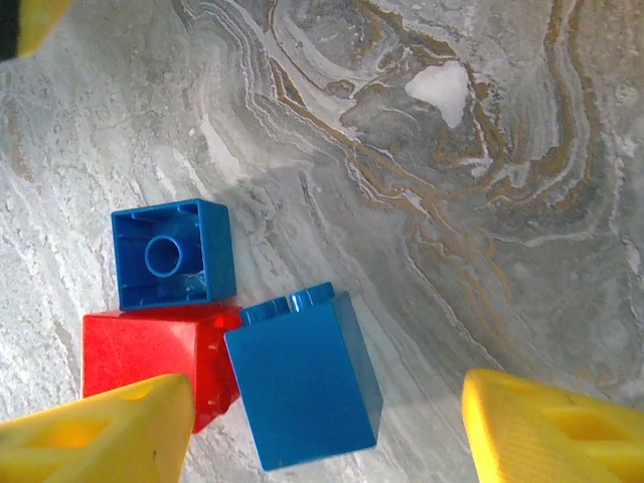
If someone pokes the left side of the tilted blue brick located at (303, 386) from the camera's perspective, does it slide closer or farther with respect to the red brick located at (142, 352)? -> farther
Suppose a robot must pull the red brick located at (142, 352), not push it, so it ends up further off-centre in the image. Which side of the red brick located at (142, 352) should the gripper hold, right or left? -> left
